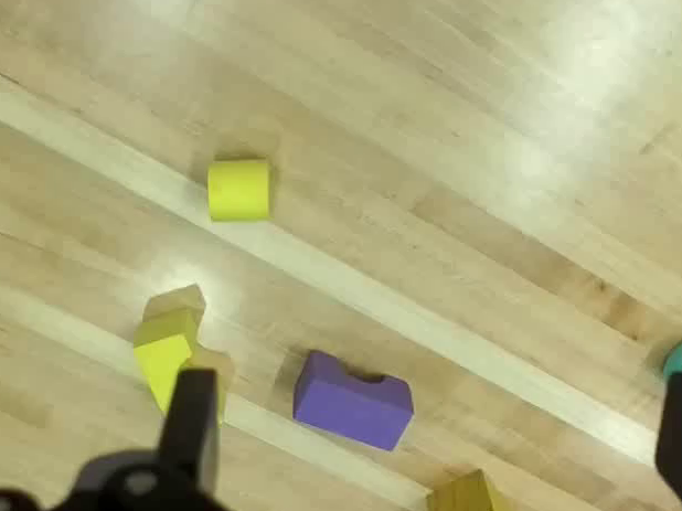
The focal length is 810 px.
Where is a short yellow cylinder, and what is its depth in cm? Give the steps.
Position in the image: (238, 189)
Endpoints: (239, 159), (239, 222)
Size in the image = 222 - 159 = 63 px
Real size ≈ 3.8 cm
Depth = focal length × real size / size in the image = 810 × 3.8 / 63 = 48.9 cm
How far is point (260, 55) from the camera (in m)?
0.478
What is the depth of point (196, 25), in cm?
46.9
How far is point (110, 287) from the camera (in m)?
0.548
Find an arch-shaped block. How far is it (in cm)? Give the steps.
Position in the image: (354, 403)
Endpoints: (296, 383), (410, 421)
Size in the image = √((410 - 296)² + (421 - 383)²) = 120 px
Real size ≈ 8.2 cm
Depth = focal length × real size / size in the image = 810 × 8.2 / 120 = 55.3 cm
